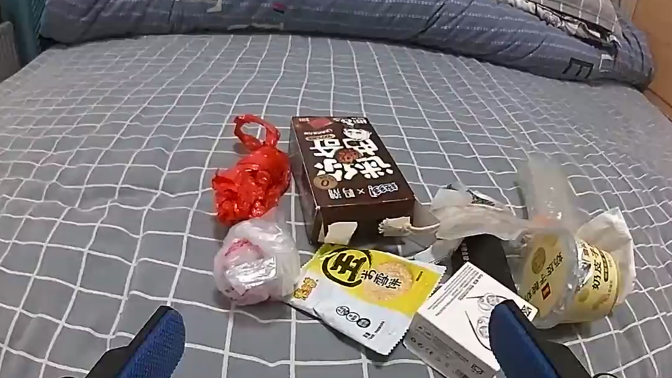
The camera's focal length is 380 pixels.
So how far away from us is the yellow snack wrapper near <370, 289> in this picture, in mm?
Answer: The yellow snack wrapper near <370, 289> sits about 290 mm away.
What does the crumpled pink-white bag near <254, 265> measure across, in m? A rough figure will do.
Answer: Probably around 0.06 m.
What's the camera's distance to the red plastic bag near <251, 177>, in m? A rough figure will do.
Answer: Its depth is about 0.33 m.
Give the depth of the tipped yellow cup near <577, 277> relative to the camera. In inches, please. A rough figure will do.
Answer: The depth is 9 in.
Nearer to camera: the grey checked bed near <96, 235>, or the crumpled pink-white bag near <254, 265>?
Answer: The crumpled pink-white bag is closest.
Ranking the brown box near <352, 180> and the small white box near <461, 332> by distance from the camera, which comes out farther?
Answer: The brown box is further away.
